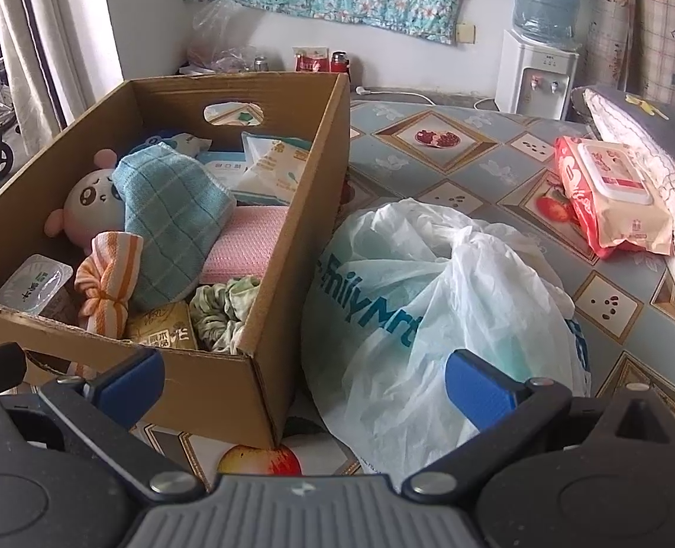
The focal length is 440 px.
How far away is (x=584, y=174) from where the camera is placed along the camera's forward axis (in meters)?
0.452

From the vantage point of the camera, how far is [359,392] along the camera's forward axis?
23.9 cm

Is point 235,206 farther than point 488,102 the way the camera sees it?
No

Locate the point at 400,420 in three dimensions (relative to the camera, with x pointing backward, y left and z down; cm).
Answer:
(-22.8, -3.5, 7.8)

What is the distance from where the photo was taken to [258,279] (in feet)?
1.113

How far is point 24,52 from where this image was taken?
1167 mm

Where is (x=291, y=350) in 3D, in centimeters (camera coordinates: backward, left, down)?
(-27.8, 2.8, 4.9)

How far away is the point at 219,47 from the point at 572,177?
5.621 feet

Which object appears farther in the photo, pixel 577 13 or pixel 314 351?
pixel 577 13

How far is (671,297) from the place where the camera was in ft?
1.233

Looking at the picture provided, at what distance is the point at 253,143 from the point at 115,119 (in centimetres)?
17.8

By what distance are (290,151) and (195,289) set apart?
0.195 metres

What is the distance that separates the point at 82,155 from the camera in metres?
0.415

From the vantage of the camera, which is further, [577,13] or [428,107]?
[577,13]

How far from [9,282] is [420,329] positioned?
32.9 centimetres

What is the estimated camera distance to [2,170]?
142.1cm

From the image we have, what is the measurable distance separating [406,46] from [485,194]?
1.532 metres

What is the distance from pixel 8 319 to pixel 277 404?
0.178m

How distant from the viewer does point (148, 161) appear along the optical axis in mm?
375

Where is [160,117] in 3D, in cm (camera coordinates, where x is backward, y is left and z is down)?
(-52.4, 23.0, -20.3)

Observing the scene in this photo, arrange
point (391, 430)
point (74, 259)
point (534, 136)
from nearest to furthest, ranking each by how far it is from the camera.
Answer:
point (391, 430), point (74, 259), point (534, 136)

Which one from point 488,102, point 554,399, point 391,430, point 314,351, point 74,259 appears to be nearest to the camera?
point 554,399

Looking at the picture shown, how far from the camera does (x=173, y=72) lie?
5.591ft
